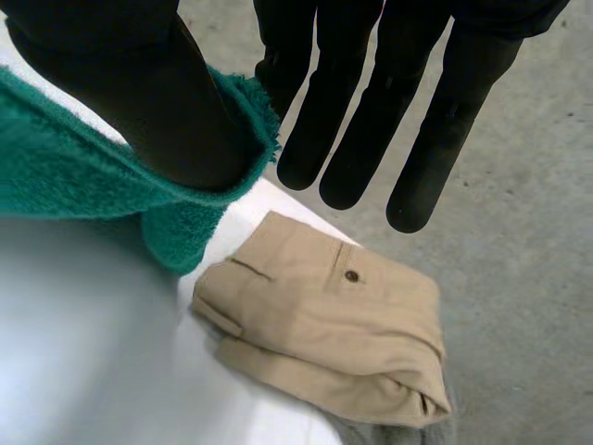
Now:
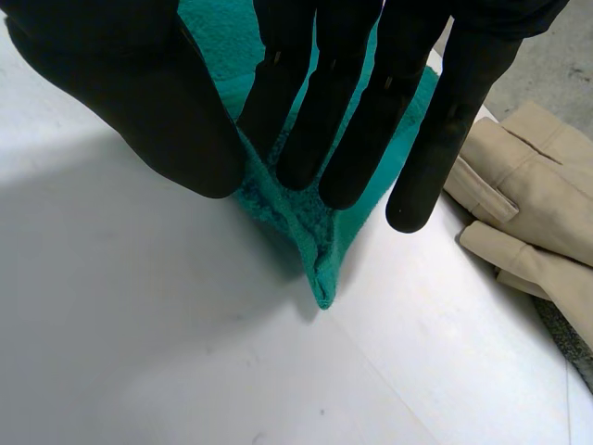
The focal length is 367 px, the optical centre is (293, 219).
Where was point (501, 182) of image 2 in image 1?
[227, 312]
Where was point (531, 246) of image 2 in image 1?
[258, 348]
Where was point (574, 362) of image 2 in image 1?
[314, 408]
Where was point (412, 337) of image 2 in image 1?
out of view
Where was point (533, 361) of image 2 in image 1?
[278, 425]
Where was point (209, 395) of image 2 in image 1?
out of view
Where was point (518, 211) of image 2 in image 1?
[242, 330]
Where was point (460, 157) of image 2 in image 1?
[200, 299]
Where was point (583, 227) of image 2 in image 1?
[275, 334]
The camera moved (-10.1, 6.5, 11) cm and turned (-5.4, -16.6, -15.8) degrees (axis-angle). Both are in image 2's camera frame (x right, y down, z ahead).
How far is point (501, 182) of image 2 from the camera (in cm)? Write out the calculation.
In image 1: (227, 312)
Lens distortion: small
With the camera's turn undone = (227, 312) rotated by (5.4, 16.6, 15.8) degrees = (316, 269)
Shift in x = 316 - 501 = -185 px
Pixels from centre = 316 - 293 = 23 px
Depth = (focal length × move right - pixels from centre × move ahead) / shift = (367 × (-10.1) - 23 × 11) / (-185) = (-3706.7 - 253) / (-185) = -3959.7 / (-185) = 21.4 cm
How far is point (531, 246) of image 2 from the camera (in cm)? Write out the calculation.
In image 1: (258, 348)
Lens distortion: small
With the camera's turn undone = (258, 348) rotated by (5.4, 16.6, 15.8) degrees = (335, 311)
Shift in x = 335 - 531 = -196 px
Pixels from centre = 335 - 293 = 42 px
Depth = (focal length × move right - pixels from centre × move ahead) / shift = (367 × (-10.1) - 42 × 11) / (-196) = (-3706.7 - 462) / (-196) = -4168.7 / (-196) = 21.3 cm
